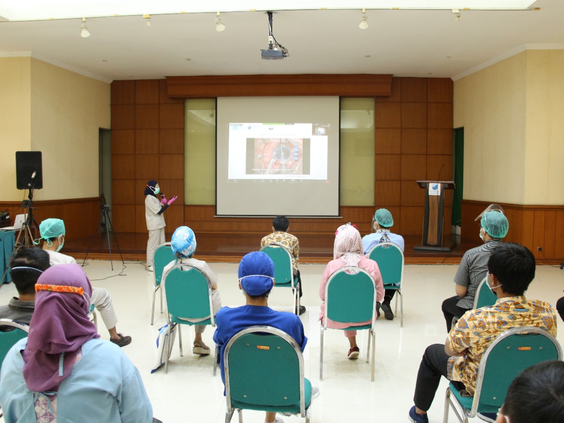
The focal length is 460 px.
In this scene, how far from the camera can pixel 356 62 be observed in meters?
8.78

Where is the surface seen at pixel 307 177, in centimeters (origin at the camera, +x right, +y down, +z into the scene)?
(55, -74, 999)

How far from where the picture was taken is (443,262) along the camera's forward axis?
766cm

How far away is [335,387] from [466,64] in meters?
7.74

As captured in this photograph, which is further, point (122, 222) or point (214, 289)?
point (122, 222)

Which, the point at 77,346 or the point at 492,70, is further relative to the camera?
the point at 492,70

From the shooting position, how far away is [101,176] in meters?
10.7

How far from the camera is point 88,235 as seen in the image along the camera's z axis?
9822 millimetres

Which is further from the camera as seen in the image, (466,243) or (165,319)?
(466,243)

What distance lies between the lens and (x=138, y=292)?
5762 mm

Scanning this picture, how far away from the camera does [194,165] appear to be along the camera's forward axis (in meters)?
10.4

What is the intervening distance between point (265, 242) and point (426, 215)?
4259 millimetres

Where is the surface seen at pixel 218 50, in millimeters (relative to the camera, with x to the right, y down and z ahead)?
(-1099, -2778, 7927)

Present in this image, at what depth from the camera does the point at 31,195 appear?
673cm

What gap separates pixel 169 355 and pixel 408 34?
5.91m

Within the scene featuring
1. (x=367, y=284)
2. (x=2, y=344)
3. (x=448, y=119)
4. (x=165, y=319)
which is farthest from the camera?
(x=448, y=119)

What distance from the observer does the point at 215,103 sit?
33.5ft

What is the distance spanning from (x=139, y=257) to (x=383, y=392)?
5.84 metres

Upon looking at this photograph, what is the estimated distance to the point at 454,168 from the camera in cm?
1056

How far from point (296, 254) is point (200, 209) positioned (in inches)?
231

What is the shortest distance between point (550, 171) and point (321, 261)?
4.01 metres

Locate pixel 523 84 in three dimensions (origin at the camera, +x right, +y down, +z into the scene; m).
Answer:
(3.95, -2.09, 7.64)

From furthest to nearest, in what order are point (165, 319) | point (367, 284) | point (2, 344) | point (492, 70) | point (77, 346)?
point (492, 70) → point (165, 319) → point (367, 284) → point (2, 344) → point (77, 346)
